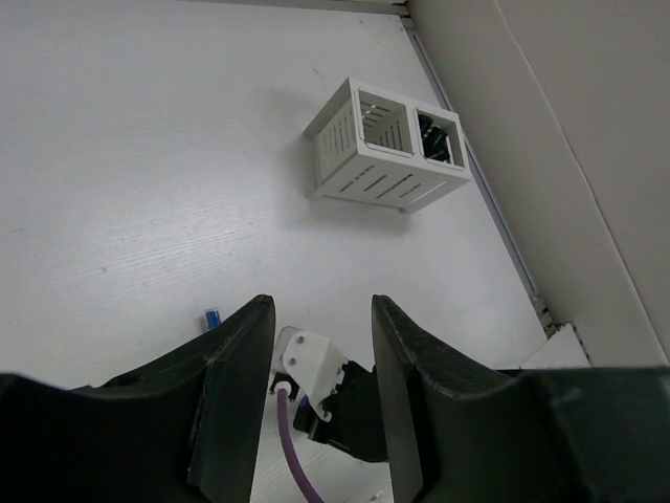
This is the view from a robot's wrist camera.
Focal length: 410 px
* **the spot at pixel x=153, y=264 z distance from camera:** 44cm
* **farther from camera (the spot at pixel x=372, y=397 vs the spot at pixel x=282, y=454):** The spot at pixel x=282, y=454
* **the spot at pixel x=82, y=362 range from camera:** 38cm
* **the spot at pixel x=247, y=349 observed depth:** 10cm
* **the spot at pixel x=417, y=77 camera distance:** 77cm
